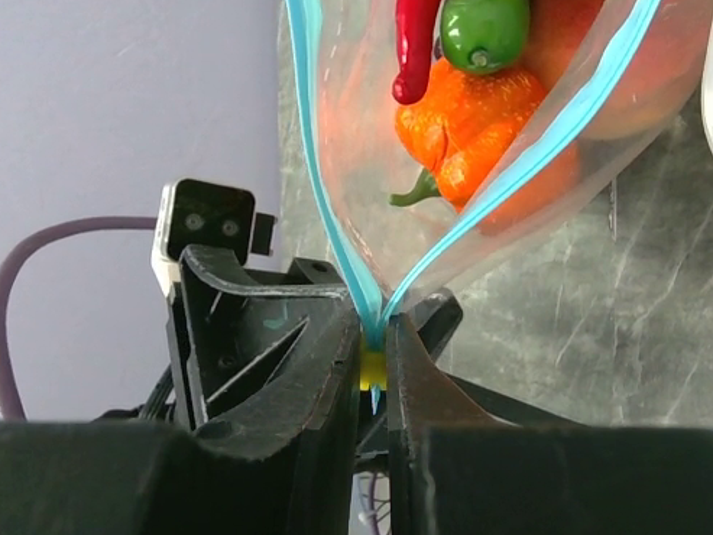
In the actual world, the surface at (107, 13) is how far from the surface at (652, 313), in inches? Digits only.
25.9
The surface at (185, 269) or the surface at (107, 13): which one is farther away from the camera?
surface at (107, 13)
What distance is there between the surface at (540, 396) and the surface at (639, 200), in inches? Digits only.
5.4
Distance from the surface at (262, 506) to the surface at (185, 269), in inches? Digits only.
7.9
I need to know which of the surface at (540, 396) and the surface at (262, 506) is farther from the camera.
surface at (540, 396)
Please tell me whether the surface at (639, 200) or the surface at (90, 101) is farther from the camera.
surface at (90, 101)
How far back from the lens is the surface at (652, 313), in inches? Digits only.
10.8
